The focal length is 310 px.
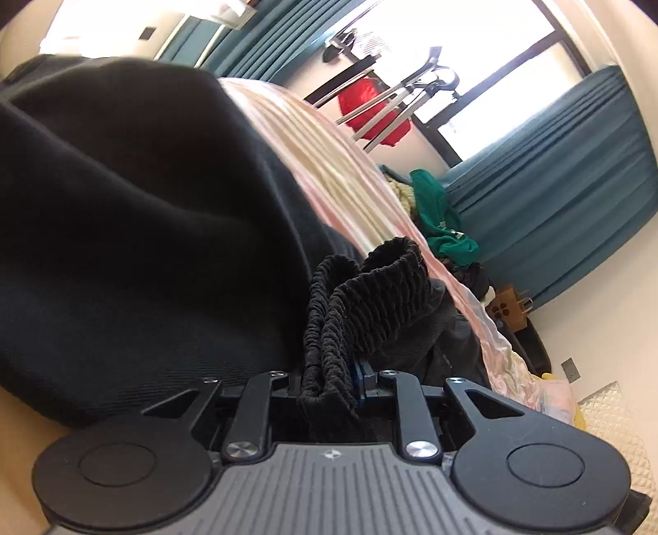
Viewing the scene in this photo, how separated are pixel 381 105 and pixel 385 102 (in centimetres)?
2.8

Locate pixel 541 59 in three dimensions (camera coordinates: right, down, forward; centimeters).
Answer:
(137.6, -147.8, 125.6)

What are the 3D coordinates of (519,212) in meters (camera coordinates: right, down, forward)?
(1.187, -0.451, 1.673)

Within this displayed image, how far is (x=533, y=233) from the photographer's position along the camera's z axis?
1.71 metres

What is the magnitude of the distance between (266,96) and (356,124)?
0.97 m

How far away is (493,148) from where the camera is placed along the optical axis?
1495 mm

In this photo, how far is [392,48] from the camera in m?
1.49

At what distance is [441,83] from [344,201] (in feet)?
2.93

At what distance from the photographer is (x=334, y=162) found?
499 mm

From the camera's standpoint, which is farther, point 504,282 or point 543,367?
point 504,282

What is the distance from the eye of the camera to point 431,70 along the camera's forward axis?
969mm

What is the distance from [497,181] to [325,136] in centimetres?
150.5

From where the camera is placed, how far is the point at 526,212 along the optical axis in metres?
1.66

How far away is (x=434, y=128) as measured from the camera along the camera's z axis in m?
1.69

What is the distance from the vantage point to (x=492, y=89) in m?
1.48

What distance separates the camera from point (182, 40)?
4.149ft

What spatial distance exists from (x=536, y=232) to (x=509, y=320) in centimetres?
62.2

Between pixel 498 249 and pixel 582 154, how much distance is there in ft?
2.97

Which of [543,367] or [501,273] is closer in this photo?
[543,367]

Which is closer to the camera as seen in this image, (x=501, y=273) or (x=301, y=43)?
(x=301, y=43)

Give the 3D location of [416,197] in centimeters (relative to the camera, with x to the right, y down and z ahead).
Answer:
(44.8, -46.3, 158.6)
